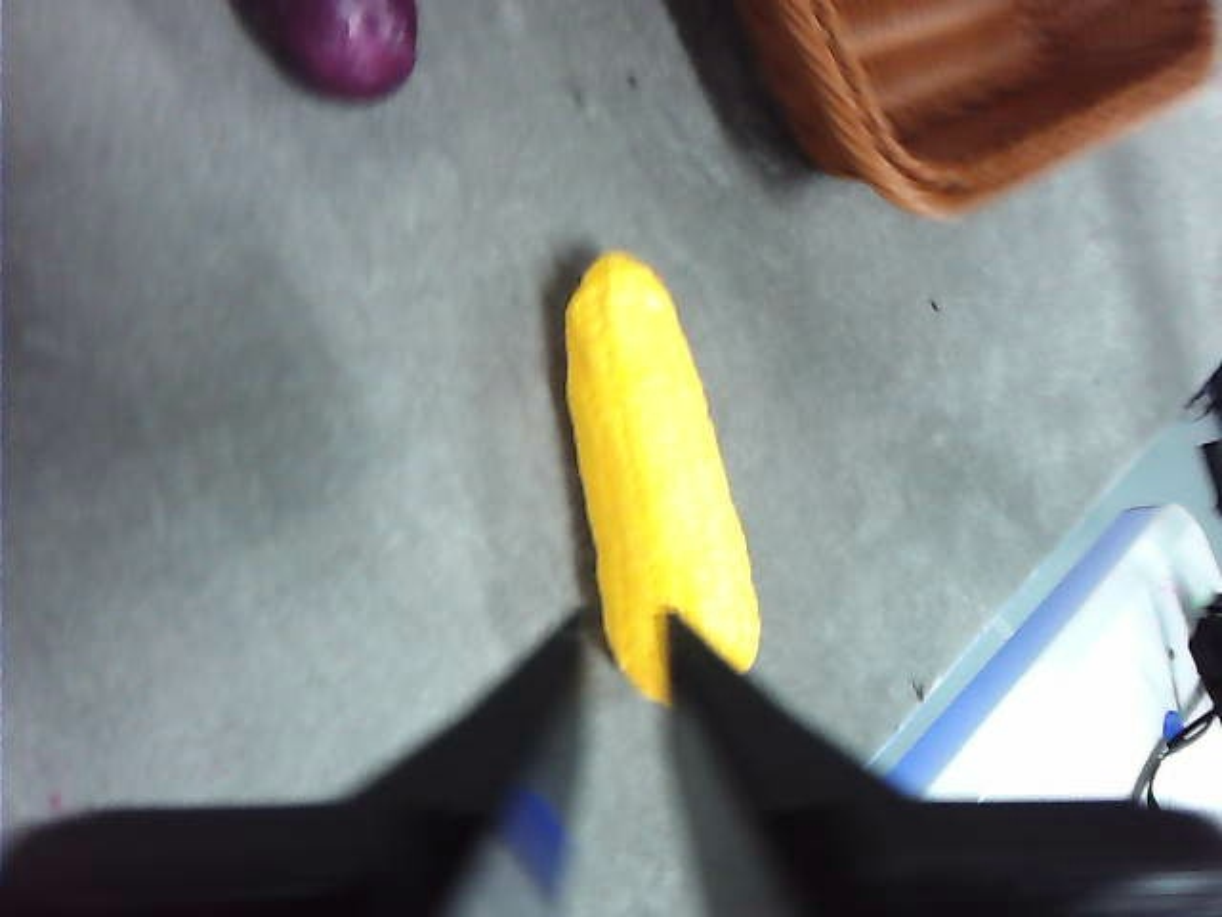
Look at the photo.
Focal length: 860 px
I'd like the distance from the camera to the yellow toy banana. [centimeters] around 23.6 centimeters
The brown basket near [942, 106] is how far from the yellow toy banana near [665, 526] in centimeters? around 23.5 centimeters
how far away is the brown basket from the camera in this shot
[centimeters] around 35.7 centimeters
